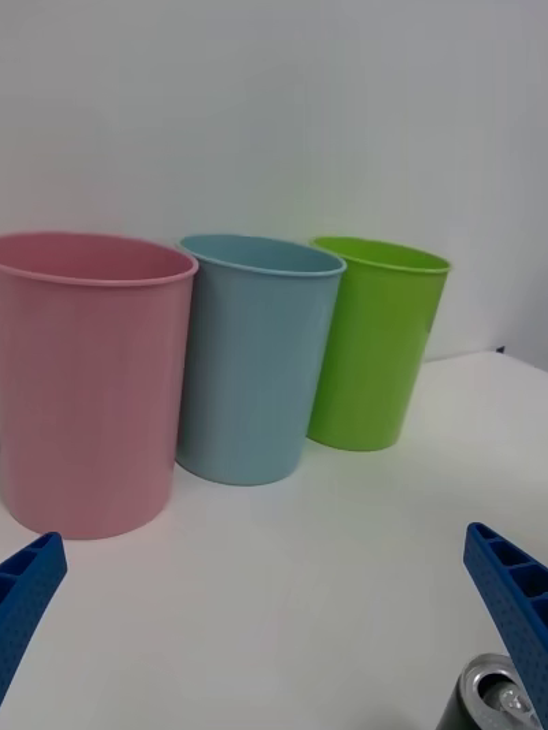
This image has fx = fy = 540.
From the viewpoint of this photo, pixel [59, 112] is 45.9 cm away.
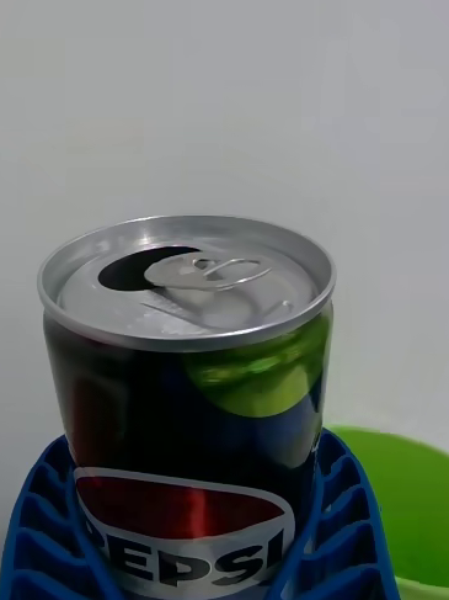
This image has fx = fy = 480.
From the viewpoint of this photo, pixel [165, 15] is 24.9 cm away.
